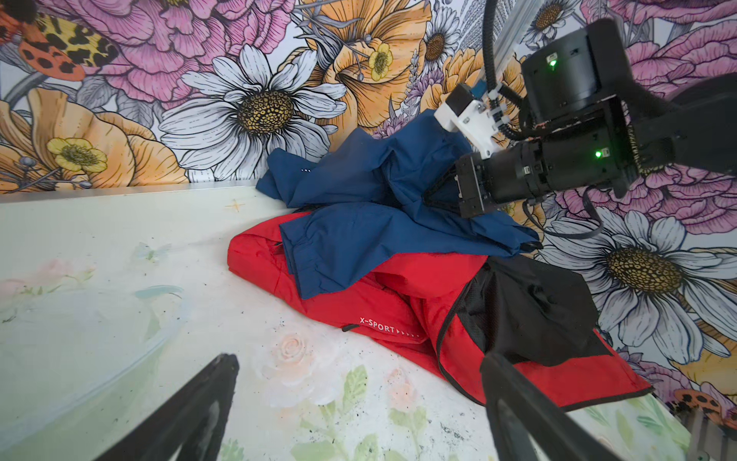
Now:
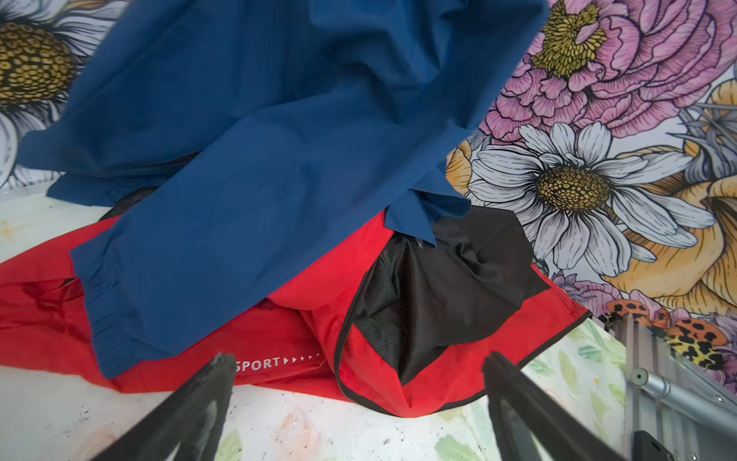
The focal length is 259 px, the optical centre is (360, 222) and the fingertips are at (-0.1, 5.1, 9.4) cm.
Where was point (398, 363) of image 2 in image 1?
[483, 354]
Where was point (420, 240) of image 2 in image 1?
[503, 273]
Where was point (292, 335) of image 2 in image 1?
[402, 317]
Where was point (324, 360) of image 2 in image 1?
[425, 338]
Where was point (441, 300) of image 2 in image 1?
[516, 322]
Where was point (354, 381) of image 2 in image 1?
[447, 359]
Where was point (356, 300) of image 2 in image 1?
[459, 298]
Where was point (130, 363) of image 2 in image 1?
[317, 291]
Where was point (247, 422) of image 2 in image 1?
[370, 363]
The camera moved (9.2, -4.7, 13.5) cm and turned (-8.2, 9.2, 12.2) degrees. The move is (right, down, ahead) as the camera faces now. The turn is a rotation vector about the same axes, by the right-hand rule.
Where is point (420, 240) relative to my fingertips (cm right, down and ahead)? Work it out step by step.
Match in image 1: (503, 273)
Lens distortion: small
With the camera's turn undone = (503, 273) rotated by (8.2, -9.2, -12.2) degrees = (455, 209)
Shift in x = 455 - 420 = 35 px
Pixels from centre = 455 - 360 = 95 px
Depth = (focal length * move right - pixels from centre * move ahead) / shift = (259 * 9.2 - 95 * 13.5) / 35 = (2382.8 - 1282.5) / 35 = 1100.3 / 35 = 31.4 cm
Right of the camera ≈ 7.3 cm
Down from the camera ≈ 2.0 cm
Offset = (right, down, depth) - fingertips = (7.3, 2.0, 31.4) - (-0.1, 5.1, 9.4) = (7.4, -3.1, 22.0) cm
Is that point where the fingertips would close? no
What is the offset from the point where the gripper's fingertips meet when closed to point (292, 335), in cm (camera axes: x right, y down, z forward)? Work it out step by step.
Match in image 1: (402, 317)
Lens distortion: small
With the camera's turn undone = (402, 317) rotated by (8.2, -9.2, -12.2) degrees = (374, 270)
Shift in x = 374 - 292 = 82 px
Pixels from centre = 374 - 360 = 14 px
Depth = (focal length * move right - pixels from centre * move ahead) / shift = (259 * 9.2 - 14 * 13.5) / 82 = (2382.8 - 189) / 82 = 2193.8 / 82 = 26.8 cm
Right of the camera ≈ -7.0 cm
Down from the camera ≈ 10.9 cm
Offset = (right, down, depth) - fingertips = (-7.0, 10.9, 26.8) - (-0.1, 5.1, 9.4) = (-6.9, 5.8, 17.4) cm
Is that point where the fingertips would close? no
